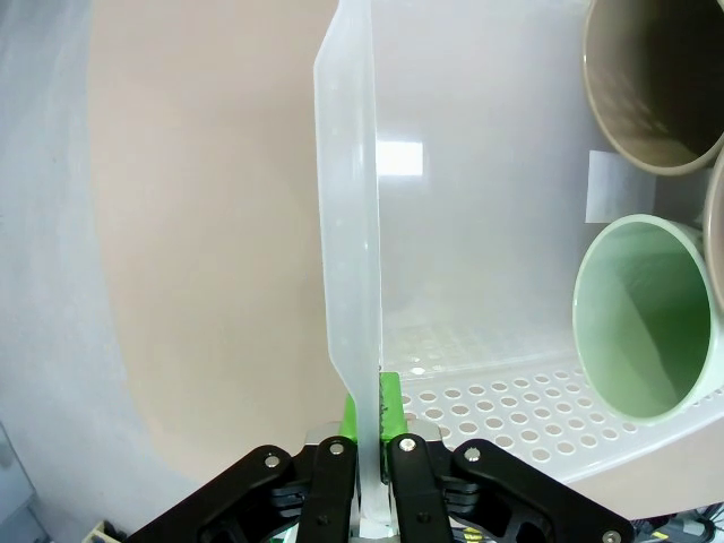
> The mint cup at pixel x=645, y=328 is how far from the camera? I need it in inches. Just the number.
6.9
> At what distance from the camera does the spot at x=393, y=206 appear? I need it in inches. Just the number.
8.7
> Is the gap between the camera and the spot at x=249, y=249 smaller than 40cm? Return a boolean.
true
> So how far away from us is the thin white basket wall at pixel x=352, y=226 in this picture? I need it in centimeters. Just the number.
9.7
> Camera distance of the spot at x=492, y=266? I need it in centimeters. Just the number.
23.1
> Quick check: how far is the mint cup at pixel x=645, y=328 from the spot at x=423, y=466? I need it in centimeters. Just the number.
15.6
